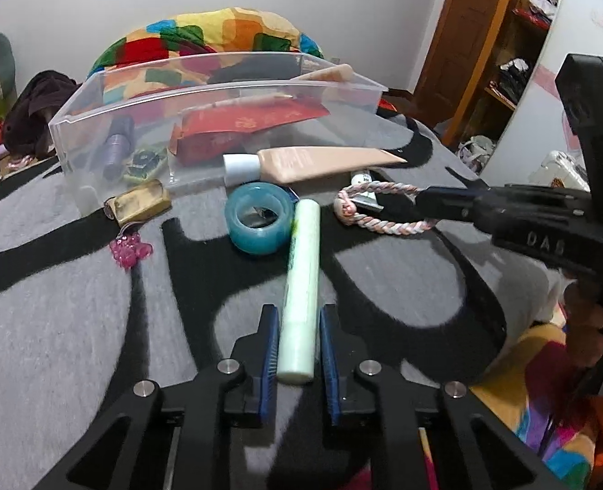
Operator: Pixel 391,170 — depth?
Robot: About 24.9cm.
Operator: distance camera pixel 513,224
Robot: About 10.0cm.
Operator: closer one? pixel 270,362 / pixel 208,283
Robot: Pixel 270,362.
